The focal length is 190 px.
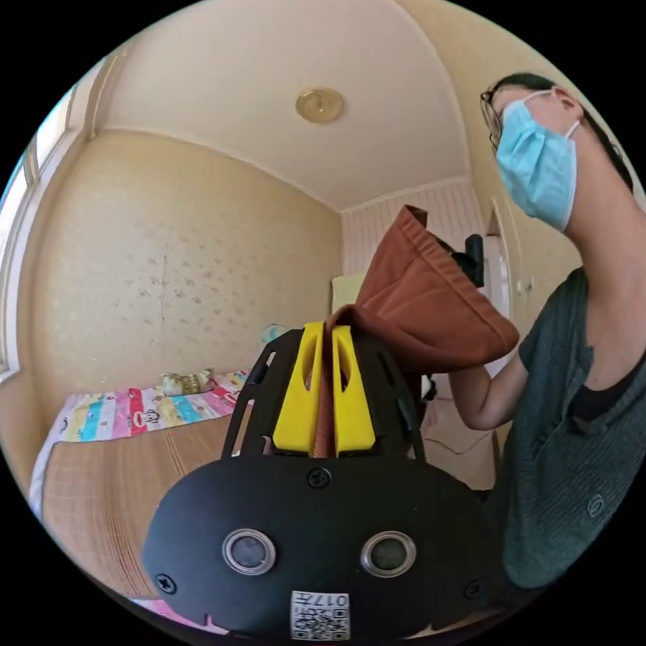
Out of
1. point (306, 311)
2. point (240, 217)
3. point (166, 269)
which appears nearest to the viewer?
point (166, 269)

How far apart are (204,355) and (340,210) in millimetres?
3691

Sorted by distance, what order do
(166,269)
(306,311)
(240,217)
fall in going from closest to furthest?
(166,269), (240,217), (306,311)

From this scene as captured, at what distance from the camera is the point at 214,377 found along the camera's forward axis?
1.94 metres

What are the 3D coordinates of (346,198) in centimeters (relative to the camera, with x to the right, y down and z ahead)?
(43.4, -242.6, 331.5)

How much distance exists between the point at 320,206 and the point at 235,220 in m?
1.88

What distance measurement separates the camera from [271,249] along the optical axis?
2.63 metres

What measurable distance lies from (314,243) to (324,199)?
101.2 centimetres

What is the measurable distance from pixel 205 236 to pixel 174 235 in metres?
0.38

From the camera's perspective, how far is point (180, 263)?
1.73 meters

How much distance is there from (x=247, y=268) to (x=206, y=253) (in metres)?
0.57

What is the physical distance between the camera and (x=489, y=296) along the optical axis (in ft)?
7.55

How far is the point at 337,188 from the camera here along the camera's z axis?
3.03m

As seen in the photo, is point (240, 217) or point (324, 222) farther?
point (324, 222)

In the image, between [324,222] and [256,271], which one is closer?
[256,271]

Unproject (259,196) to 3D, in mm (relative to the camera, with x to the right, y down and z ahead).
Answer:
(-939, -1869, 2448)

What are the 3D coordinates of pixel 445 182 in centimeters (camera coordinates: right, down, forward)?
(219.7, -257.0, 253.8)

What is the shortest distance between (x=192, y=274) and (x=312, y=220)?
2.30 metres

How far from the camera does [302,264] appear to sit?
3061mm

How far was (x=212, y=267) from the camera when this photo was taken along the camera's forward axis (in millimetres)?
2007

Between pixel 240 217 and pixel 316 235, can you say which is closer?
pixel 240 217

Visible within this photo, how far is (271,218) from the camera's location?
2.61 meters

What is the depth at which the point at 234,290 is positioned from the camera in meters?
2.23
